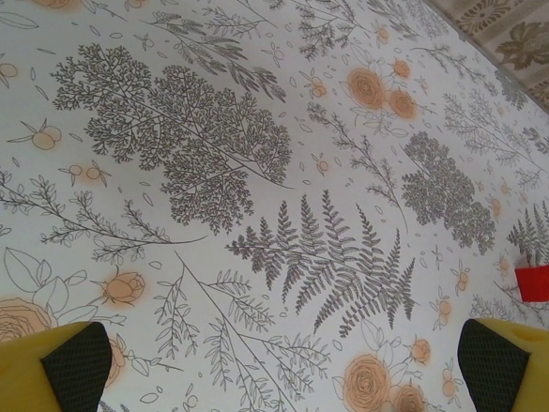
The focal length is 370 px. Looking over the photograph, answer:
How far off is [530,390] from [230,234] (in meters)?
0.185

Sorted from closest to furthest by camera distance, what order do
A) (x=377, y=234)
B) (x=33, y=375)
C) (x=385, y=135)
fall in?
(x=33, y=375)
(x=377, y=234)
(x=385, y=135)

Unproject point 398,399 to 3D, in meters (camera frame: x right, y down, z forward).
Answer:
(0.089, 0.140, 0.262)

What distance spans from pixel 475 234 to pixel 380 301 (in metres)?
0.134

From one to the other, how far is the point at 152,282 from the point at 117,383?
0.177 ft

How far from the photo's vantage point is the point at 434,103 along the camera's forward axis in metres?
0.356

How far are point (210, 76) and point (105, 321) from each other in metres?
0.170

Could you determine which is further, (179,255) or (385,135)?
(385,135)

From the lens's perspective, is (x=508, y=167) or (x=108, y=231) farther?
(x=508, y=167)

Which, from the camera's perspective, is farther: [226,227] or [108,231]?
[226,227]

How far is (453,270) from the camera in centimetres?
31.5

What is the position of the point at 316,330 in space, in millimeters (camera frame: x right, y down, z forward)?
(29, 84, 247)

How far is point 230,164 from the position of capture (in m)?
0.247

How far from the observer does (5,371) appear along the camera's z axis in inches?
2.71

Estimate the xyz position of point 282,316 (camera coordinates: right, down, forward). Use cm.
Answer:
(0.5, 7.2, 23.8)

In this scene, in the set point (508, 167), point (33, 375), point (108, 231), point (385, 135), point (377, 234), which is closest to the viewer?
point (33, 375)

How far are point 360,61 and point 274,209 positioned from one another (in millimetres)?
169

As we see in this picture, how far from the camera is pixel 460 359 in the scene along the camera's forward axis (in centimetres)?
9.4

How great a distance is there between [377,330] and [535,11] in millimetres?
394

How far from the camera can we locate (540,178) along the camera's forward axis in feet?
1.339

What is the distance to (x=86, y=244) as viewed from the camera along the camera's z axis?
0.199m

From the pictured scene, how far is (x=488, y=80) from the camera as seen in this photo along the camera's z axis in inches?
16.05

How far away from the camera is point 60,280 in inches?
7.48
